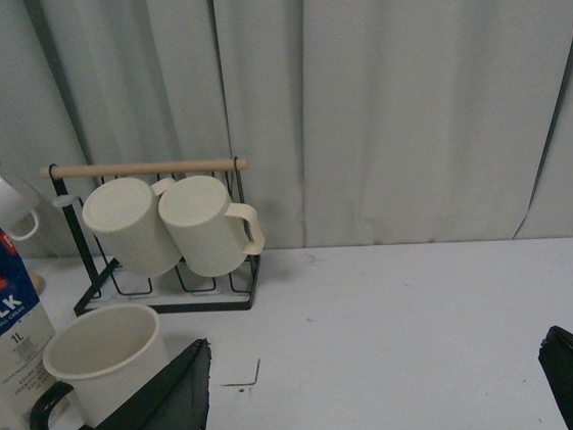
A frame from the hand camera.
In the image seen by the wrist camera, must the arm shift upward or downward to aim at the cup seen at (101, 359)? Down.
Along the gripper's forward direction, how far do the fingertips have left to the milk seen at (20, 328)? 6.7 inches.
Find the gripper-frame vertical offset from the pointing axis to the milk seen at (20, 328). Down: 5.8 inches.
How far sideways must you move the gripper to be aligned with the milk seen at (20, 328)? Left: 10.0 inches.
